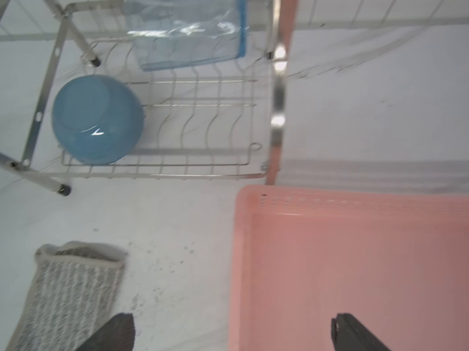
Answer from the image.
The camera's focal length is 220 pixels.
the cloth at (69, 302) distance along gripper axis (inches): 5.7
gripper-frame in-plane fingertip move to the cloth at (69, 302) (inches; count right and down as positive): [-9.0, 6.4]
